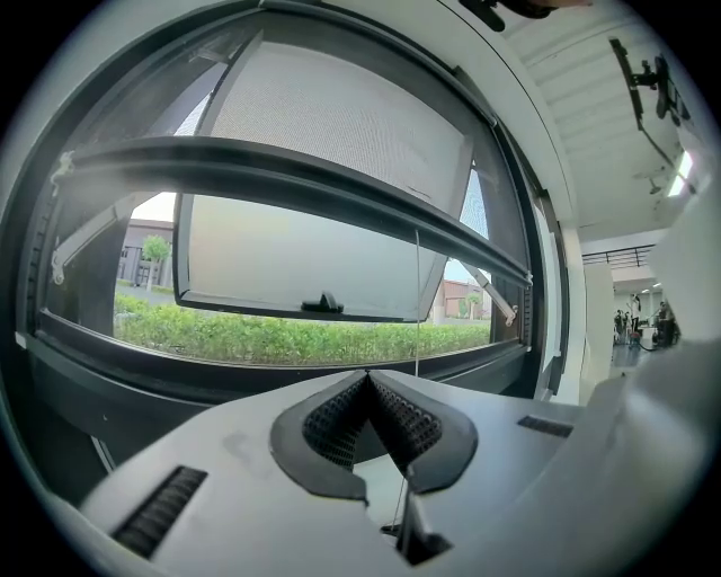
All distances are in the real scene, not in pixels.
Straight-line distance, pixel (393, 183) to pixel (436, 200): 6.9 inches.
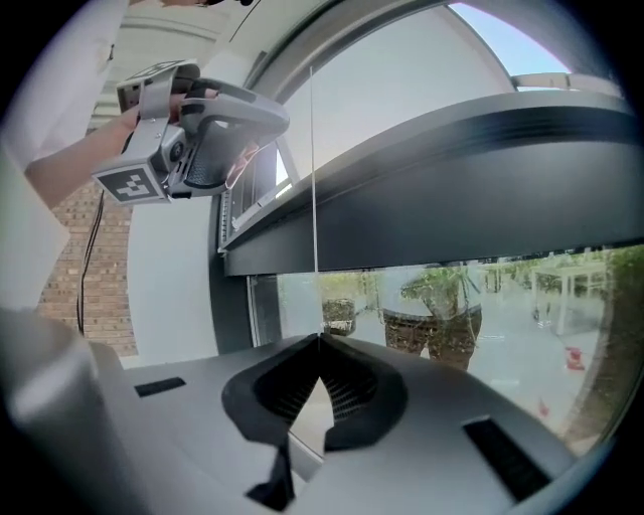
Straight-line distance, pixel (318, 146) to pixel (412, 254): 23.1 inches.
